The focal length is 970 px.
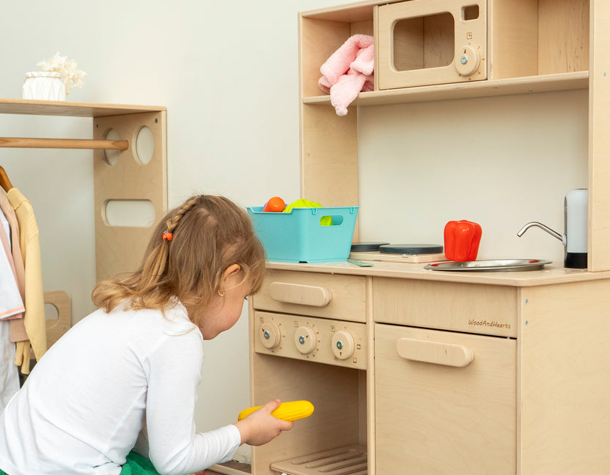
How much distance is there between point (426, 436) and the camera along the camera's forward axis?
2053mm

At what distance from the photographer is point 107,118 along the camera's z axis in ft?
11.8

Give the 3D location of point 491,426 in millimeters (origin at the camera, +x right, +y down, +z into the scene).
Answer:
(373, 379, 1919)

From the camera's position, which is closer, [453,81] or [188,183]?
[453,81]

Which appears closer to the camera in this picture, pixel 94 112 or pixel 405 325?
pixel 405 325

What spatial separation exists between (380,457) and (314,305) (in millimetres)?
390

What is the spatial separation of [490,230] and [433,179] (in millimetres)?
232

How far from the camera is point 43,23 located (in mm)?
3994

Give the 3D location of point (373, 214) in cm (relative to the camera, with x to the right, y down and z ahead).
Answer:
(19, -6, 271)

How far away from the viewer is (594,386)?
2.02 m

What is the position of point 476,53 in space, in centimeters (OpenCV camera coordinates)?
(38, -40, 215)

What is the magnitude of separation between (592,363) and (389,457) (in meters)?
0.49

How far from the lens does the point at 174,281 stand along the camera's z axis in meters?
1.89

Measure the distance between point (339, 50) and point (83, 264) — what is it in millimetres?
1680

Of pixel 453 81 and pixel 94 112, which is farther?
pixel 94 112

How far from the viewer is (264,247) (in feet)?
7.79

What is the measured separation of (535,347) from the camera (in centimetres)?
188

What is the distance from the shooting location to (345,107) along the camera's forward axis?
96.6 inches

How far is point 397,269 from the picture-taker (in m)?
2.11

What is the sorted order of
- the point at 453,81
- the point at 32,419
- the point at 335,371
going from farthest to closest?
the point at 335,371, the point at 453,81, the point at 32,419

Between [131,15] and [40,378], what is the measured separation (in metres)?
2.00

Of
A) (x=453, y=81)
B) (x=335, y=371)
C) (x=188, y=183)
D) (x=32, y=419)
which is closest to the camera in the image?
(x=32, y=419)

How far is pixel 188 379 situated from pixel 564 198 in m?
0.95
